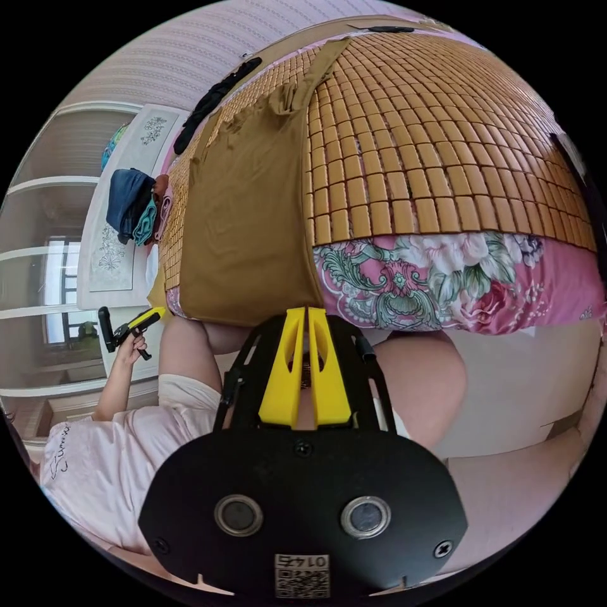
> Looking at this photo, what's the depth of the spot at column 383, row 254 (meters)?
0.161 meters
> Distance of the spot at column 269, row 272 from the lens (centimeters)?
24.4 centimeters
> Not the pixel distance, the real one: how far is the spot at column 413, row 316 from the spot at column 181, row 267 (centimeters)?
54.4 centimeters
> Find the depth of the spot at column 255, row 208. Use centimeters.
25.3 centimeters
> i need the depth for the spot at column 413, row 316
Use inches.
6.4 inches
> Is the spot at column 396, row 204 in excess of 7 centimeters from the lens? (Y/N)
Y
